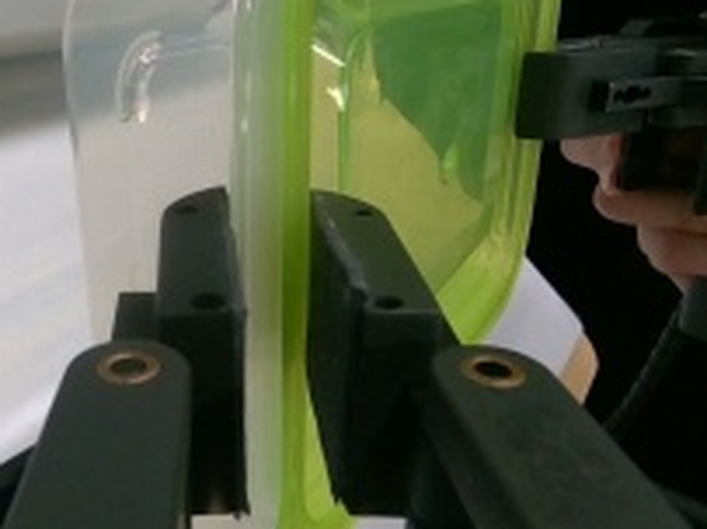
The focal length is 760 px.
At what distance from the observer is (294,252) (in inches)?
4.12

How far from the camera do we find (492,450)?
6.6 centimetres

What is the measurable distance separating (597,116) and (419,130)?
5.8 cm

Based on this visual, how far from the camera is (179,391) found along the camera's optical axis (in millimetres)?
69

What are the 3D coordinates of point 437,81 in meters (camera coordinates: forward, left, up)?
(0.198, -0.020, 0.046)

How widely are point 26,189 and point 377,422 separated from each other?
0.246 m

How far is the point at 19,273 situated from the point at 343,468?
8.34 inches

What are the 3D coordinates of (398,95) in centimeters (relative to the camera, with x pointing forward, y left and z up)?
(19.0, -1.0, 4.1)

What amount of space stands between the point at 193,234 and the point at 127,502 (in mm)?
50

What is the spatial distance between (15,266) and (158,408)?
22.3 cm

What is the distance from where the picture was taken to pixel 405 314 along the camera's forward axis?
8.2 centimetres

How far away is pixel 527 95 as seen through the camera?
216mm

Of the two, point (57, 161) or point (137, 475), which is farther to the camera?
point (57, 161)

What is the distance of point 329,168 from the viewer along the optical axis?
180mm

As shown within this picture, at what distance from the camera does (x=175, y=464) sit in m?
0.060

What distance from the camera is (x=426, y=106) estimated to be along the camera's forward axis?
19.9 cm

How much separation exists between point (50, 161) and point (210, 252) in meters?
0.242

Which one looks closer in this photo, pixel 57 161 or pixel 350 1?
pixel 350 1

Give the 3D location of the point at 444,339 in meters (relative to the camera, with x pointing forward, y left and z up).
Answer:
(0.085, -0.009, -0.008)

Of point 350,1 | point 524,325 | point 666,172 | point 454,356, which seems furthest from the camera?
point 524,325

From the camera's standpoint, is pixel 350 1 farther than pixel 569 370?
No

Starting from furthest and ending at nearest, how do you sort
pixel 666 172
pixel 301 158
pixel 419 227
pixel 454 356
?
pixel 666 172, pixel 419 227, pixel 301 158, pixel 454 356

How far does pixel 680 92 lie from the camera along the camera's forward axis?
230 mm
